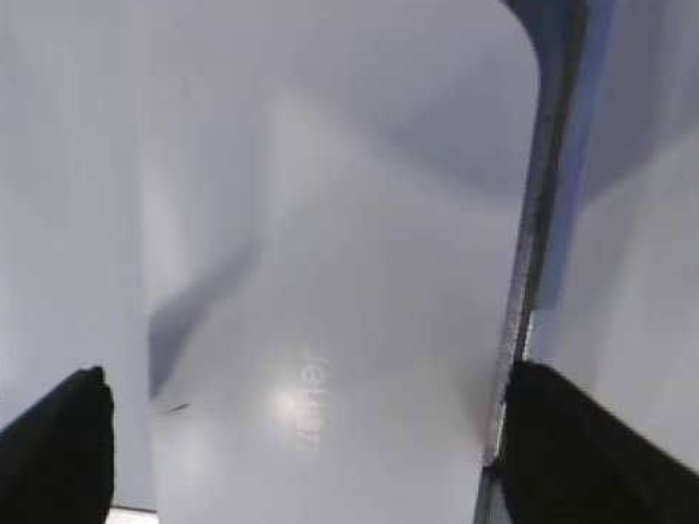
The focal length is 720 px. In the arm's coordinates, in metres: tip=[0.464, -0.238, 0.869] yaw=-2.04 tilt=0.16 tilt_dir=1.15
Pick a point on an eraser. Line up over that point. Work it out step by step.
Eraser: pixel (338, 302)
Where the gripper would land: (308, 394)
Gap right in the image ≈ 0.004 m
Gap up in the image ≈ 0.018 m
Image right, in the arm's axes = (cos(yaw), sin(yaw)) = (cos(-2.04), sin(-2.04)) = (-0.452, -0.892)
Image up, in the arm's axes = (-sin(yaw), cos(yaw)) = (0.892, -0.452)
Move = gap right × image right + gap up × image up = 0.004 × (-0.452, -0.892) + 0.018 × (0.892, -0.452) = (0.014, -0.012) m
New position = tip + move = (0.464, -0.238) + (0.014, -0.012) = (0.478, -0.250) m
Distance to move = √(0.014² + (-0.012)²) = 0.018 m
Lined up already (within 0.02 m)? 0.018 < 0.02, so yes
